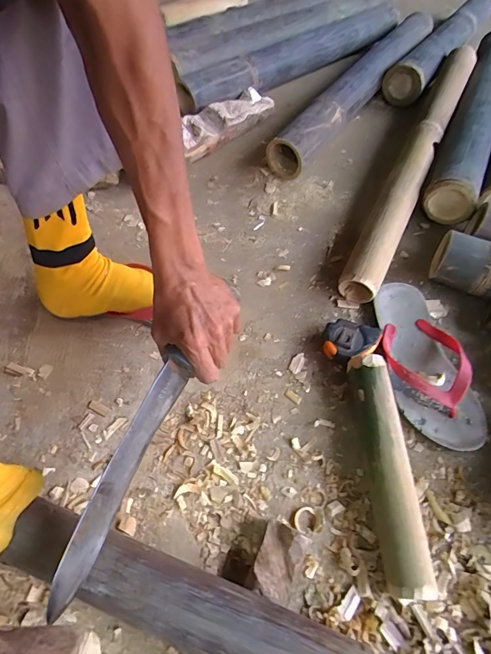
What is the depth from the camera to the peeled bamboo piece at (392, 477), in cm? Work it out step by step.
Edges: (365, 356), (415, 601)
True size across the view ≈ 28.5 cm
Apparent size = √((415 - 365)² + (601 - 356)²) = 250 px
Focal length ≈ 390 px
Distance = focal length · true size / apparent size = 390 · 28.5 / 250 = 44.5 cm
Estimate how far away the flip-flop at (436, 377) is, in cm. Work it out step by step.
Edges: (404, 283), (453, 450)
True size across the view ≈ 22.9 cm
Apparent size = √((453 - 404)² + (450 - 283)²) = 174 px
Distance = focal length · true size / apparent size = 390 · 22.9 / 174 = 51.3 cm
